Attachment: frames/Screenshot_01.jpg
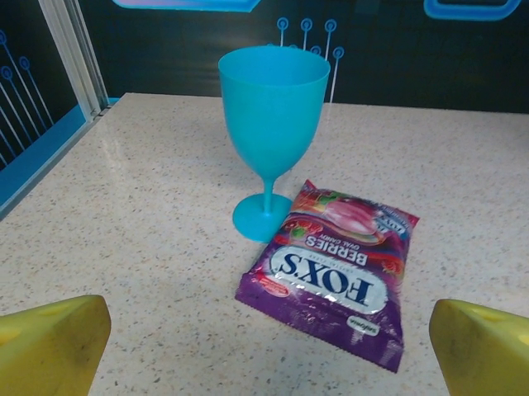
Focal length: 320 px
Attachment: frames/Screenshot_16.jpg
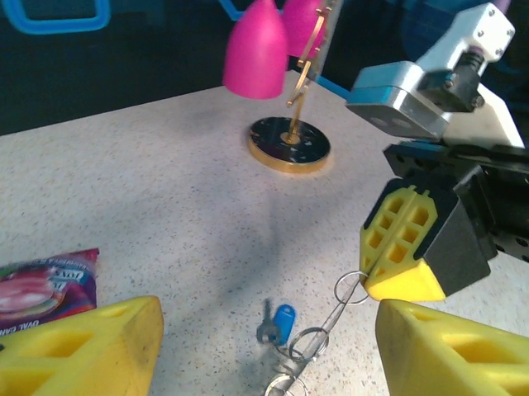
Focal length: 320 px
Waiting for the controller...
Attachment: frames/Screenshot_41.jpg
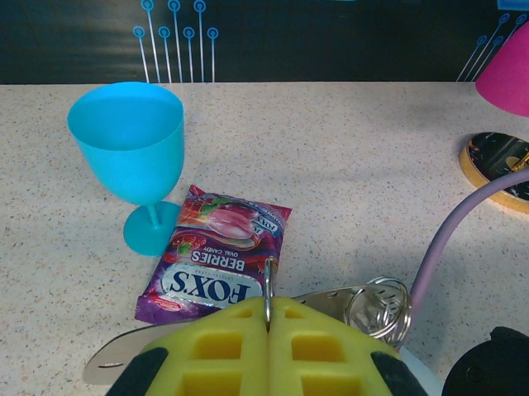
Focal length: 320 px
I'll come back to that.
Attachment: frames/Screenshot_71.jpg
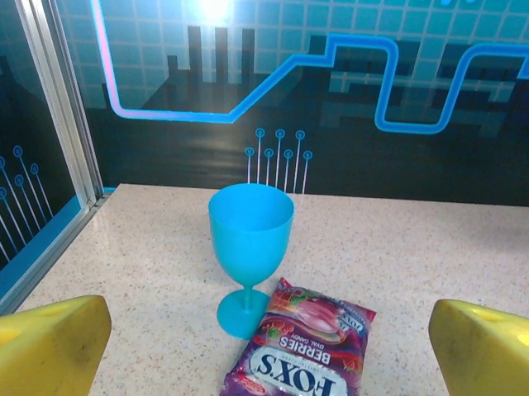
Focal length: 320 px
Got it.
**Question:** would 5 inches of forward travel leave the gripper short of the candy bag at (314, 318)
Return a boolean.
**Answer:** true

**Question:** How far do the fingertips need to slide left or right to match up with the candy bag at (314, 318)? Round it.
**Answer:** 2 inches right

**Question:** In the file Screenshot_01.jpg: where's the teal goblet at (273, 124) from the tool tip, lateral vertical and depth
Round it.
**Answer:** 0 inches right, 1 inch up and 6 inches forward

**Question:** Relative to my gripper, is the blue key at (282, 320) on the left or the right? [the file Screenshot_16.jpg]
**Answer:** right

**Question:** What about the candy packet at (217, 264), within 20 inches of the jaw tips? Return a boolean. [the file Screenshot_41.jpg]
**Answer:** true

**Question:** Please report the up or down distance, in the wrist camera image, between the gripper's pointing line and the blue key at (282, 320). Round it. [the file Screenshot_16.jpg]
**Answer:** 8 inches down

